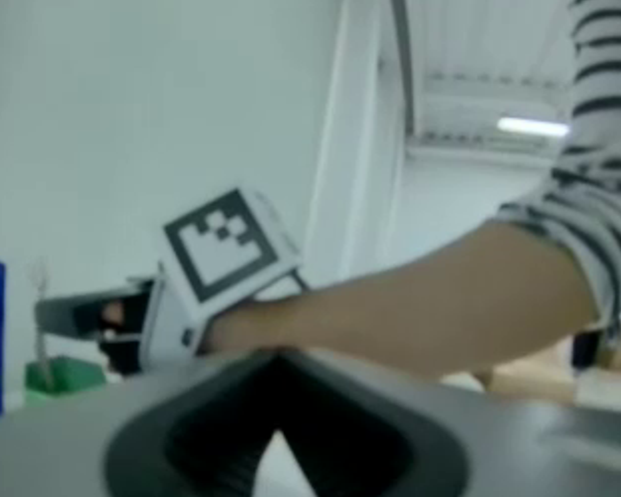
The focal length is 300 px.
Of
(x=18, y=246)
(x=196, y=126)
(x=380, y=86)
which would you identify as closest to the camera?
(x=18, y=246)

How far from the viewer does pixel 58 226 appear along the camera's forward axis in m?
0.331

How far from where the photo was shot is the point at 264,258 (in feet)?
0.544

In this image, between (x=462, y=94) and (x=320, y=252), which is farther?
(x=462, y=94)

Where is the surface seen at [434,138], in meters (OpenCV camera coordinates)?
(1.735, -1.461, 3.860)

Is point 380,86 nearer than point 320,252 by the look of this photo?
No

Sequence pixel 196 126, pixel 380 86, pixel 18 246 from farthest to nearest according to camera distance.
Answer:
1. pixel 380 86
2. pixel 196 126
3. pixel 18 246

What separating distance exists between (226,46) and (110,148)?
38.7 cm

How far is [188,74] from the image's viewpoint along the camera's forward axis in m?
0.493

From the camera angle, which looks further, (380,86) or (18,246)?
(380,86)

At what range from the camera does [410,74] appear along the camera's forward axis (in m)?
2.479

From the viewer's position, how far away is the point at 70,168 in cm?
32.8

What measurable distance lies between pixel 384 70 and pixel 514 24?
3.613 ft

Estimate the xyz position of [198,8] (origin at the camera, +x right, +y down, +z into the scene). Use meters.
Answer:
(-0.219, -0.482, 0.463)

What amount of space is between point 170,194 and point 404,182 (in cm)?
399.5

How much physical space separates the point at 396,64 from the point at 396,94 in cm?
25.6

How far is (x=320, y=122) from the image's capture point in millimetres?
1227

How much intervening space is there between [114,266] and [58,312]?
12.46 inches

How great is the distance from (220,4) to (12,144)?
0.532 meters

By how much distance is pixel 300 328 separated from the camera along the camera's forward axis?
0.577ft

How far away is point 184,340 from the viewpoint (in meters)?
0.156

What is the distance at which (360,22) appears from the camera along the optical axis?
1250 mm

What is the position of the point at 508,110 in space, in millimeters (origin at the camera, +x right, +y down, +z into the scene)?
(2159, -1384, 2751)
